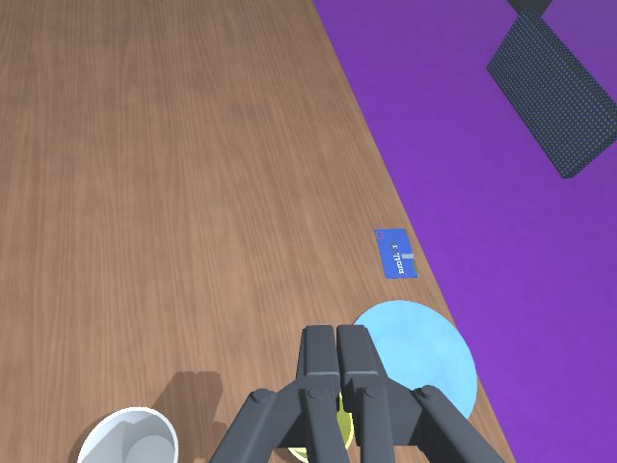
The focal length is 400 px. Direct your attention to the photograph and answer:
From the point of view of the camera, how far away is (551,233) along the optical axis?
72.11 inches

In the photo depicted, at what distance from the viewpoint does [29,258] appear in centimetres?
52.7

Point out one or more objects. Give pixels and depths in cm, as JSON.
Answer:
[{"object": "cup", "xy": [131, 439], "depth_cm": 42.1}, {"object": "plate", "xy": [422, 350], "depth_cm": 54.4}, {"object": "card", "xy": [396, 254], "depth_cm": 62.1}]

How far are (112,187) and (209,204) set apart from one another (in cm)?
14.6

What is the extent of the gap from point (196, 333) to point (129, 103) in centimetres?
42.7

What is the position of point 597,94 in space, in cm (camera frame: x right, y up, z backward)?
(129.9, 61.8, -180.7)

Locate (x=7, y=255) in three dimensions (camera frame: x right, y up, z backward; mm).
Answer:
(-393, -31, -524)

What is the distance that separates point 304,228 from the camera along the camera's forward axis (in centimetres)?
61.9

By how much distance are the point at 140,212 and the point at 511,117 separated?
2219 mm

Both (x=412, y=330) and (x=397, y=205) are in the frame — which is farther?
(x=397, y=205)

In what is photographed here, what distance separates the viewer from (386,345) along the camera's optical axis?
540 millimetres

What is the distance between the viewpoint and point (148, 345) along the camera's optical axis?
495mm

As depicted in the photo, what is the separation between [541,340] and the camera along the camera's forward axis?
154.2cm

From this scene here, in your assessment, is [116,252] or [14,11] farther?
[14,11]

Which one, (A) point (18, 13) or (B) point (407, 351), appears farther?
(A) point (18, 13)

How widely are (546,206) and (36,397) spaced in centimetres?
207.4

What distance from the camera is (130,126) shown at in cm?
66.7

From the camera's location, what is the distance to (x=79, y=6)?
0.803 meters
